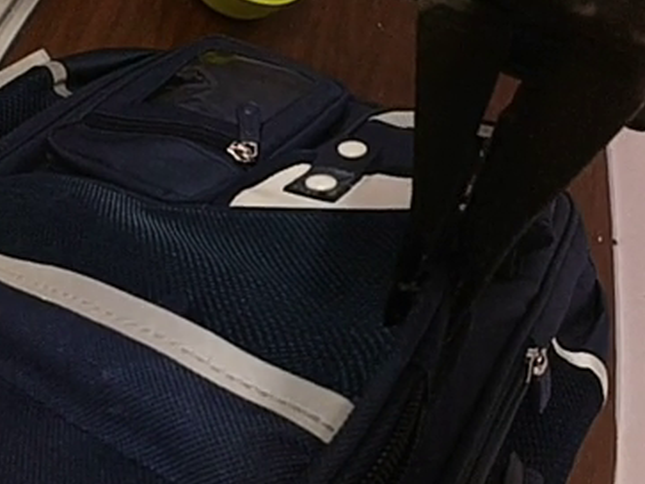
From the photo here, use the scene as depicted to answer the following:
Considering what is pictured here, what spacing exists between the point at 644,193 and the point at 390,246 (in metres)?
0.712

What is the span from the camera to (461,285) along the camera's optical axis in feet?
0.450

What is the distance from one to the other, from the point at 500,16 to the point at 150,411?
10.2 centimetres

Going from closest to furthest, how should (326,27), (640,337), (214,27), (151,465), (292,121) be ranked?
(151,465) → (292,121) → (214,27) → (326,27) → (640,337)

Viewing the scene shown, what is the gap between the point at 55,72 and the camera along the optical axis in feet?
1.136

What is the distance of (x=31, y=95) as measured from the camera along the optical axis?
1.055ft

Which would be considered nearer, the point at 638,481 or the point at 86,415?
the point at 86,415

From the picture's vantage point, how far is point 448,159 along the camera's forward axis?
125mm

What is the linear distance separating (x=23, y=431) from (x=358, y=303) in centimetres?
9.2

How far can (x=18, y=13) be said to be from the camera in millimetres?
391

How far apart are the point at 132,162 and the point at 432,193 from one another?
193mm

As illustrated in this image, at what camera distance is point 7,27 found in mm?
384

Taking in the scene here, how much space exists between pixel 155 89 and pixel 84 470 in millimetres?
276

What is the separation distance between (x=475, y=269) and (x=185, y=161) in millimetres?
189

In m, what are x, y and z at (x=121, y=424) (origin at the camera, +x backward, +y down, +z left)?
(-0.108, 0.034, 0.039)

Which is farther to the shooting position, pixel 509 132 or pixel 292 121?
pixel 292 121

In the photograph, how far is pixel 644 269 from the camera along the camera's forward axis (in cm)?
71.0

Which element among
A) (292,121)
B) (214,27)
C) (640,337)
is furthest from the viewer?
(640,337)

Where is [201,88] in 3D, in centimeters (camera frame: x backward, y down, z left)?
(-34.3, -9.0, 7.2)

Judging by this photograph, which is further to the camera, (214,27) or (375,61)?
(375,61)

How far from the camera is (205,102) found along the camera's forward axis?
331 mm

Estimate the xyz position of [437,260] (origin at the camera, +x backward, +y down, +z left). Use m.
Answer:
(-0.135, 0.004, -0.026)

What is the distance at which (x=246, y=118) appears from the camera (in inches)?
12.55
